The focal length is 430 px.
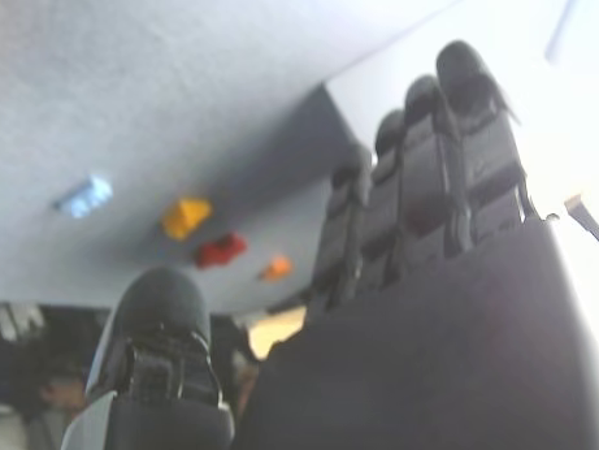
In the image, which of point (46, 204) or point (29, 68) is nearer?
point (29, 68)

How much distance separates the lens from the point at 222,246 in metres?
0.518

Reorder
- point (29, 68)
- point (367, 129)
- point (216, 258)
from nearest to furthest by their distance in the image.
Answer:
point (29, 68) → point (367, 129) → point (216, 258)

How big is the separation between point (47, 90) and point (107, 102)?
3.2 centimetres

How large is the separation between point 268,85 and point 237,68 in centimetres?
3.2

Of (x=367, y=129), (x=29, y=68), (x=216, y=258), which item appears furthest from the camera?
(x=216, y=258)

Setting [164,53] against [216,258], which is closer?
[164,53]

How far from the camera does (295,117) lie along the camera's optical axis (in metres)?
0.358

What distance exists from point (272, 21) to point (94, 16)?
0.095m

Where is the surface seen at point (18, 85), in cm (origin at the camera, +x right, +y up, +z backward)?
(-14.0, 7.0, -22.9)

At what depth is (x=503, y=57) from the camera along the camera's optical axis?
0.951ft

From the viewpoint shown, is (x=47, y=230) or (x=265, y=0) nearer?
(x=265, y=0)

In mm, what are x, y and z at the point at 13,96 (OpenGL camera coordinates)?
(-146, 66, -234)

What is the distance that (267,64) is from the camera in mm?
288

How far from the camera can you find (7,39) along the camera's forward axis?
0.673 feet

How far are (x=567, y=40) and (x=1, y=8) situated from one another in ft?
1.581

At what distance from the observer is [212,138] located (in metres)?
0.337

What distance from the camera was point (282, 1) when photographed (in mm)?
247

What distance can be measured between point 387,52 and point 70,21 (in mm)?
206

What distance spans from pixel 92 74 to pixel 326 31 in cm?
14.3

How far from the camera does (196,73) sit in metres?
0.271

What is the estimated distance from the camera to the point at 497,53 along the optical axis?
0.956 ft

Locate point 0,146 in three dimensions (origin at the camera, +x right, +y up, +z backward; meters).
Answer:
(-0.168, 0.045, -0.260)
